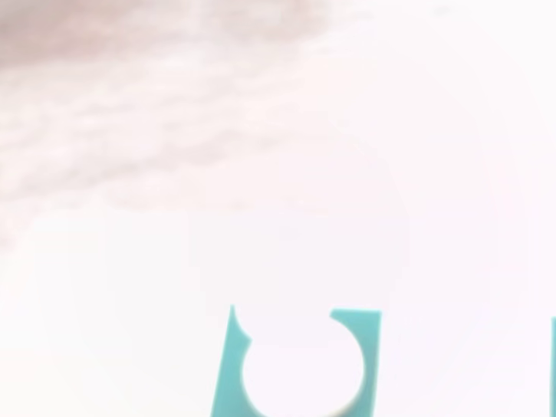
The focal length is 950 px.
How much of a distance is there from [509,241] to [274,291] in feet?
0.191

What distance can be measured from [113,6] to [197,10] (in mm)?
30

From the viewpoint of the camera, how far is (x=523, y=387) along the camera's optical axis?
0.661 feet

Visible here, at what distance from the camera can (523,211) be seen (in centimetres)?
22.9

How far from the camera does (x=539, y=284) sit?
0.710 feet

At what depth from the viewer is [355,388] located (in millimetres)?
204

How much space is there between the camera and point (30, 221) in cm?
25.1

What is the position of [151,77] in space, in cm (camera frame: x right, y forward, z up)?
(-3.7, 27.7, 3.9)

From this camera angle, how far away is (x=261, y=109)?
26.2cm

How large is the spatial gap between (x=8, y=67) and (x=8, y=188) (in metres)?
0.051

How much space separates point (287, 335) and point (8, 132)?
0.114m

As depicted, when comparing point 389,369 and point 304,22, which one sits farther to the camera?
point 304,22

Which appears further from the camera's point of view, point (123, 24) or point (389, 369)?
point (123, 24)

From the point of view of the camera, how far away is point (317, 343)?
0.698 ft

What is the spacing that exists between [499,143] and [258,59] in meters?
0.075

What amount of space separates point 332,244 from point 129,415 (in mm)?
64

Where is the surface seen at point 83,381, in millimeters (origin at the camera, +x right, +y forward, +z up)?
(-47, 220, -41)

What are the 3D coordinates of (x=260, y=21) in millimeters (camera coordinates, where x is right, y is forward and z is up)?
(-6, 284, 57)

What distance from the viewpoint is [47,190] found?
257 millimetres

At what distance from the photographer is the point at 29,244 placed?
247 mm
